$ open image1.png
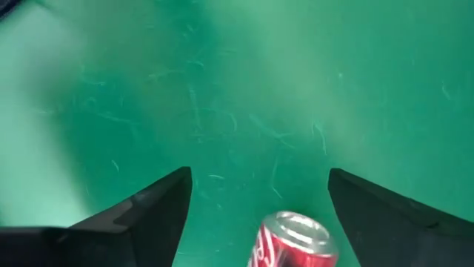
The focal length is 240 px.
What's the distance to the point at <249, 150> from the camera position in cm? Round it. About 24 cm
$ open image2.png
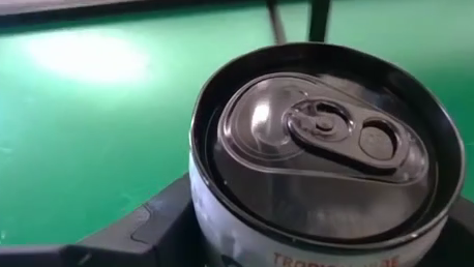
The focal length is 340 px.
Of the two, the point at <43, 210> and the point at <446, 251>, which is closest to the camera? The point at <446, 251>
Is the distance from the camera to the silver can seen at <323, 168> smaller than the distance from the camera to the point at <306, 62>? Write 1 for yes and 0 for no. 1
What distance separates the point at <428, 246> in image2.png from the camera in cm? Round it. About 7 cm
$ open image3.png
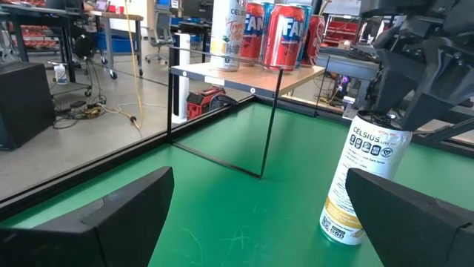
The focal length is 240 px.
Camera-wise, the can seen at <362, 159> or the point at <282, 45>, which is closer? The can seen at <362, 159>
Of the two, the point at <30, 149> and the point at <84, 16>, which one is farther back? The point at <84, 16>
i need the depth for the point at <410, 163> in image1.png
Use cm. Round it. About 21 cm
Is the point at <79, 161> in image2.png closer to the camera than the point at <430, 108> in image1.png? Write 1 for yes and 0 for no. 0
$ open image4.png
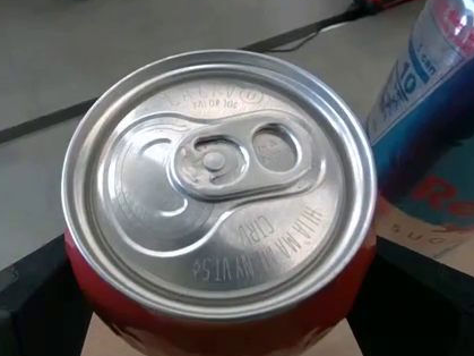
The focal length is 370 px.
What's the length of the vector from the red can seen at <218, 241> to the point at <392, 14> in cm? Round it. About 198 cm
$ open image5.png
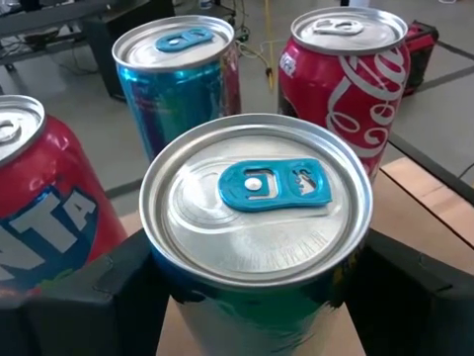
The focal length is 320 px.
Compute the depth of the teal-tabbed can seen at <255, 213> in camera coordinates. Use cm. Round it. About 7 cm
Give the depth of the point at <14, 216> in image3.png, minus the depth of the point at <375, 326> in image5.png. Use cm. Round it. 20 cm
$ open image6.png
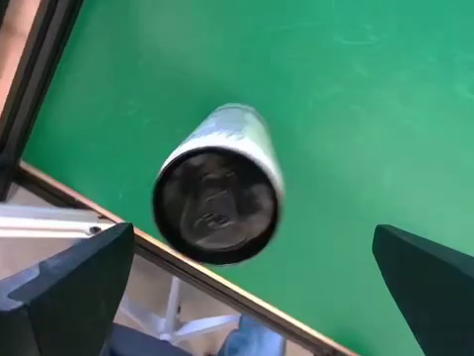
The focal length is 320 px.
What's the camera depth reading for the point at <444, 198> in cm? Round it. About 31 cm
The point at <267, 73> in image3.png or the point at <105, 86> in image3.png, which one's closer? The point at <267, 73> in image3.png
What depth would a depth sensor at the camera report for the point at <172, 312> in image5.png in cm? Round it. About 19 cm
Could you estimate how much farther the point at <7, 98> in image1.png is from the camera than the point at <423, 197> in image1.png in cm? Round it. About 11 cm
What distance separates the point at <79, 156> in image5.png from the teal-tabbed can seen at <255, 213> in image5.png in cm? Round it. About 9 cm
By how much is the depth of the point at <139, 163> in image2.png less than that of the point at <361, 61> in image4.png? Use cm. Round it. 132 cm
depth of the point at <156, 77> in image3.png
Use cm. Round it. About 418 cm
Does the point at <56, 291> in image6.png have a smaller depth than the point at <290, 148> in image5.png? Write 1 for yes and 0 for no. 1
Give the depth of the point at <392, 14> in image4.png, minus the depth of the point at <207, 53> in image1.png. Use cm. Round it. 151 cm
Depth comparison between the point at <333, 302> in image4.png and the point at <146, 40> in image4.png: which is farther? The point at <146, 40> in image4.png
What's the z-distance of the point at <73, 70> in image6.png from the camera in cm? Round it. About 31 cm
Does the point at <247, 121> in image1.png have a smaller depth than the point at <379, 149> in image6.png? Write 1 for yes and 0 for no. 1
